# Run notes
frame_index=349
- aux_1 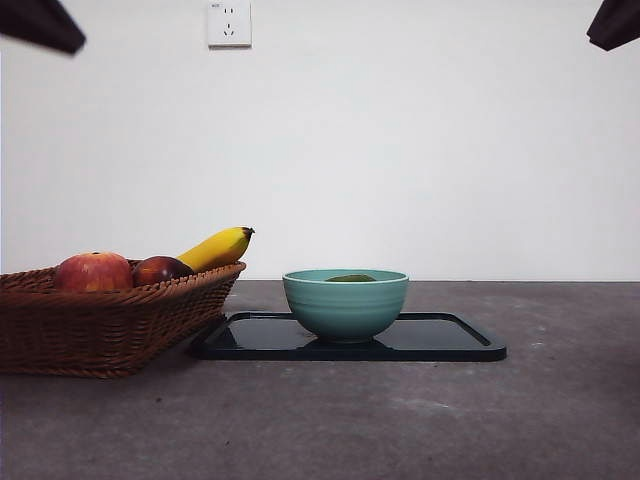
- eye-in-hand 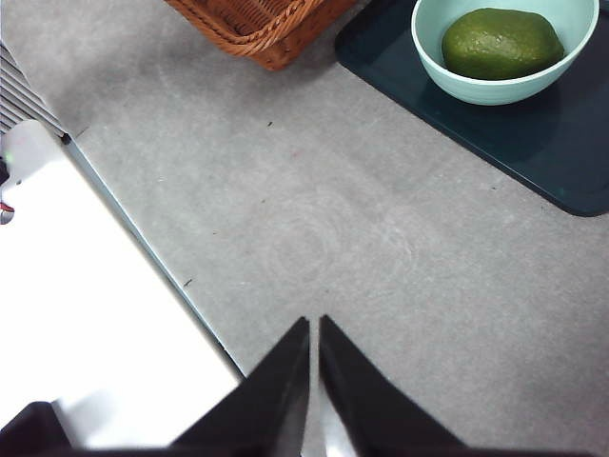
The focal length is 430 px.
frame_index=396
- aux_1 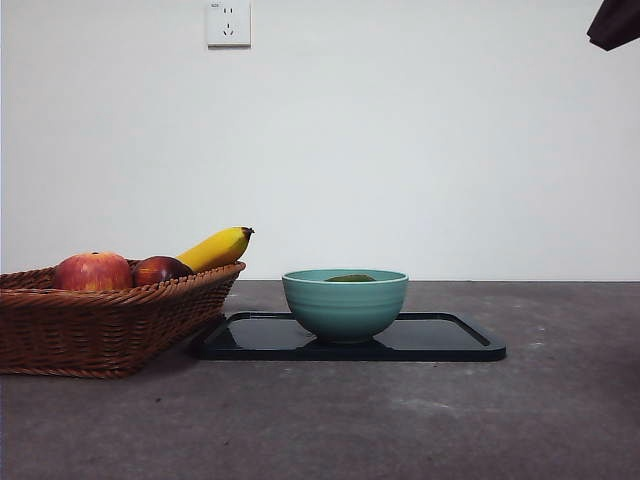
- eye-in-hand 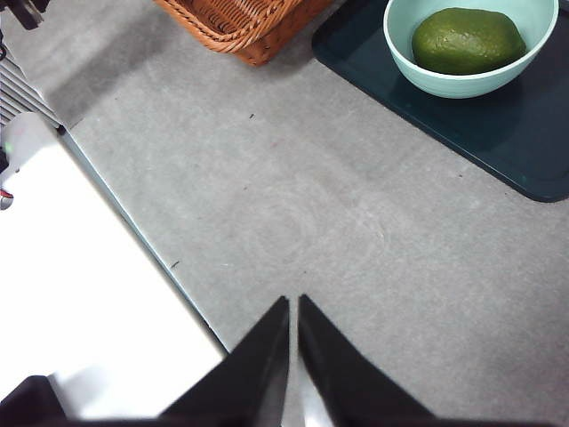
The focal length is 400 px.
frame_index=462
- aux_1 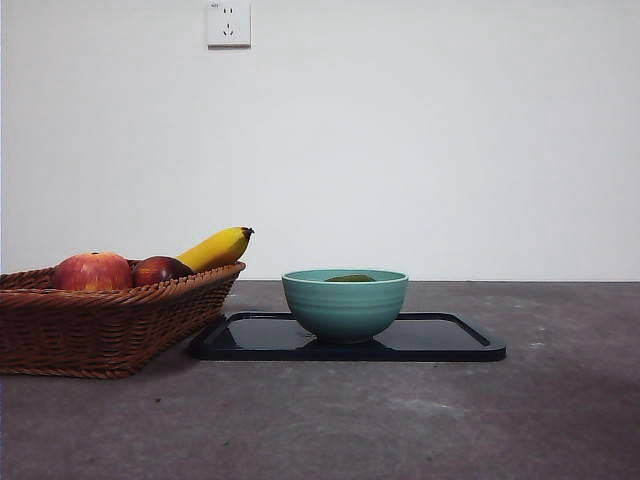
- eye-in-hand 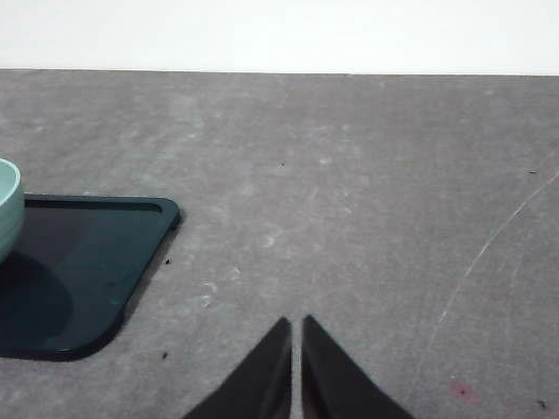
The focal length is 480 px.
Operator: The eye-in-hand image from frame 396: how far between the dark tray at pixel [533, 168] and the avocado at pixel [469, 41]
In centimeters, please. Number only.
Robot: 10.5
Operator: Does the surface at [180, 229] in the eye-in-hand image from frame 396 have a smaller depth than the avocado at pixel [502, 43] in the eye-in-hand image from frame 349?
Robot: No
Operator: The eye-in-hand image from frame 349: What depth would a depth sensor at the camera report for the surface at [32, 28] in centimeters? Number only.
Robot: 54.6
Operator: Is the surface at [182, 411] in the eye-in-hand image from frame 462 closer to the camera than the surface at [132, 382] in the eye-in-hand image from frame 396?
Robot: Yes
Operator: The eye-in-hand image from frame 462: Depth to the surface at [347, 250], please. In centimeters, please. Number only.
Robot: 34.0
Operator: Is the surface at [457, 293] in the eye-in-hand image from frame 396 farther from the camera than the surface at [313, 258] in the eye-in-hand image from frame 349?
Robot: No
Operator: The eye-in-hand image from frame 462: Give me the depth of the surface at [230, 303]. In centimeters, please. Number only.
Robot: 30.0
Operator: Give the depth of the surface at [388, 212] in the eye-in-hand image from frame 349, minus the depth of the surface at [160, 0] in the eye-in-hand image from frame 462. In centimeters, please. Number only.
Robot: -34.5
